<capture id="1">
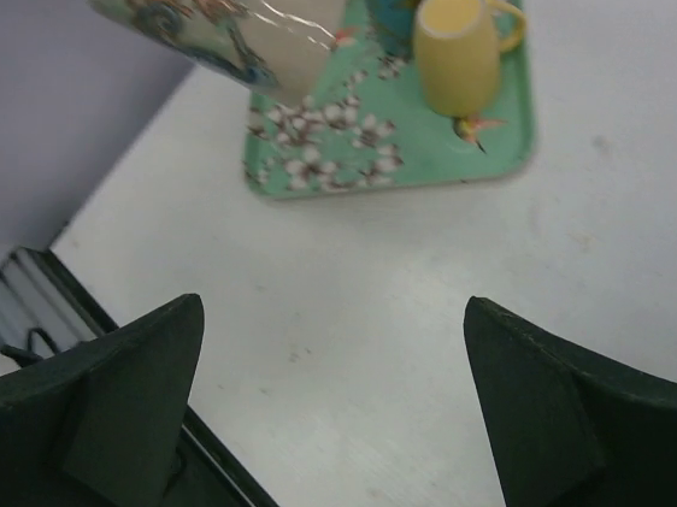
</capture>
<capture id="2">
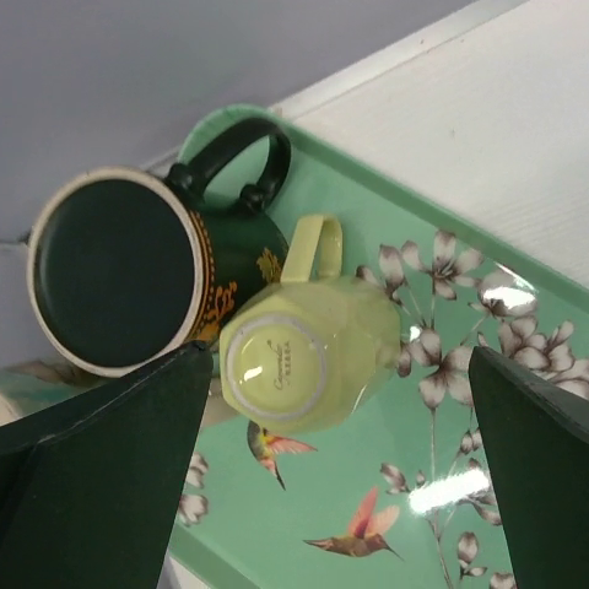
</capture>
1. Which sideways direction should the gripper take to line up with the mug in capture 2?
left
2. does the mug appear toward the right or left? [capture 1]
right
